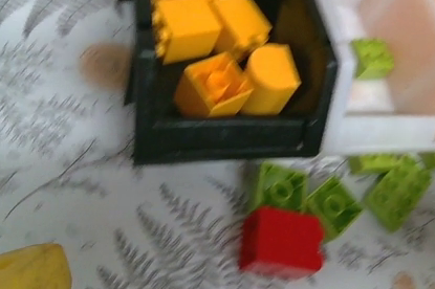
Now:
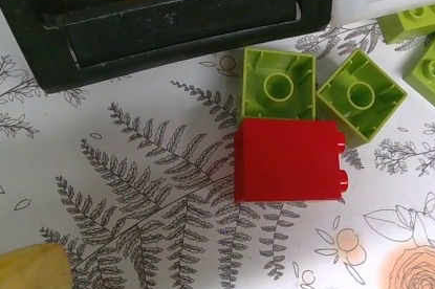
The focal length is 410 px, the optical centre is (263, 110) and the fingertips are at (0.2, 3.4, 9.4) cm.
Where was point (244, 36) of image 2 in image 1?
[265, 152]
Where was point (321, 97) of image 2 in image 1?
[309, 202]
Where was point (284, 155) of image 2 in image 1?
[284, 235]
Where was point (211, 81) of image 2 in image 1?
[231, 180]
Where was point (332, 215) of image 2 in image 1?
out of view
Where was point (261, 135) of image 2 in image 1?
[271, 218]
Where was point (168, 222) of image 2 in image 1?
[189, 277]
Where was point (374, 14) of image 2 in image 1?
[346, 153]
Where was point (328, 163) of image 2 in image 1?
[312, 246]
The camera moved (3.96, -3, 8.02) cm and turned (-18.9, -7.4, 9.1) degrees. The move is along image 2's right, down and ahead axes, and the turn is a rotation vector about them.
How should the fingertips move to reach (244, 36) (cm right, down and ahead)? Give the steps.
Same point in image 1: (265, 152)
Lens distortion: small
Corrected for the turn = (265, 152) rotated by (18.9, 7.4, -9.1) degrees = (315, 10)
Disparity in x = 315 - 244 = 71 px
Pixels from centre = 315 - 263 = 52 px
Depth = (focal length * move right - pixels from centre * move ahead) / disparity = (410 * 3.96 - 52 * 8.02) / 71 = (1623.6 - 417.04) / 71 = 1206.56 / 71 = 17.0 cm
Right of the camera = (x - centre x) * depth / focal length = (244 - 263) * 17.0 / 410 = -0.8 cm
Down from the camera = (y - centre y) * depth / focal length = (36 - 110) * 17.0 / 410 = -3.1 cm
From the fingertips = (right, down, depth) - fingertips = (-0.8, -3.1, 17.0) - (0.2, 3.4, 9.4) = (-1.0, -6.5, 7.6) cm
Would the fingertips close on that exact spot? no
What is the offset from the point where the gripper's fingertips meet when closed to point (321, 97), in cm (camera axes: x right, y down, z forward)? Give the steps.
Same point in image 1: (309, 202)
Lens distortion: small
Corrected for the turn = (309, 202) rotated by (18.9, 7.4, -9.1) degrees = (366, 53)
Disparity in x = 366 - 321 = 45 px
Pixels from centre = 366 - 263 = 103 px
Depth = (focal length * move right - pixels from centre * move ahead) / disparity = (410 * 3.96 - 103 * 8.02) / 45 = (1623.6 - 826.06) / 45 = 797.54 / 45 = 17.7 cm
Right of the camera = (x - centre x) * depth / focal length = (321 - 263) * 17.7 / 410 = 2.5 cm
Down from the camera = (y - centre y) * depth / focal length = (97 - 110) * 17.7 / 410 = -0.6 cm
From the fingertips = (right, down, depth) - fingertips = (2.5, -0.6, 17.7) - (0.2, 3.4, 9.4) = (2.3, -4.0, 8.3) cm
Would the fingertips close on that exact spot? no
